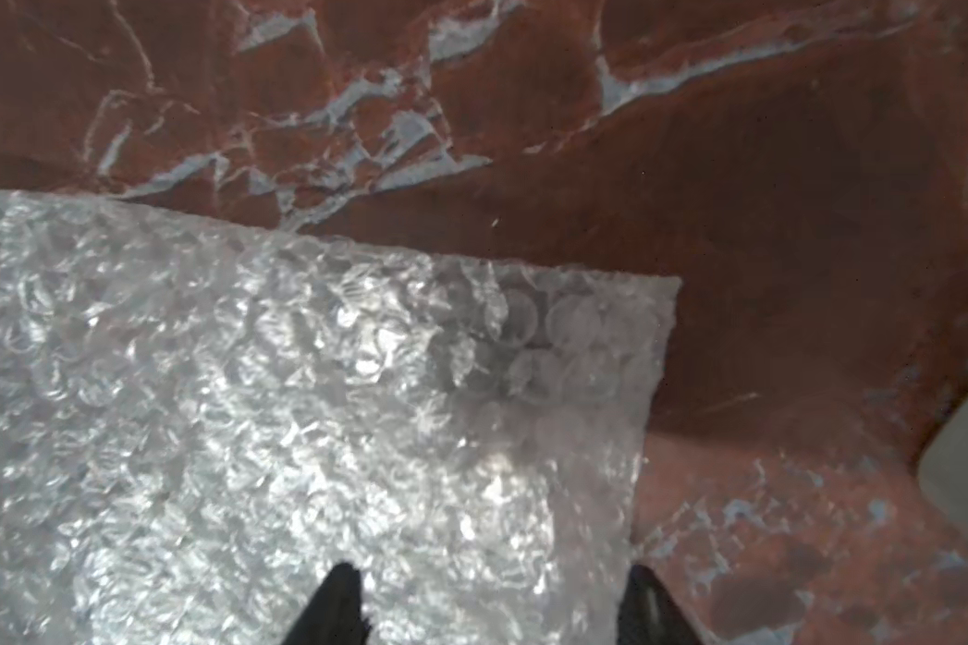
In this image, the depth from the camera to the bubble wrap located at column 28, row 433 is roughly 14 centimeters.
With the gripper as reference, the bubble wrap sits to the left.
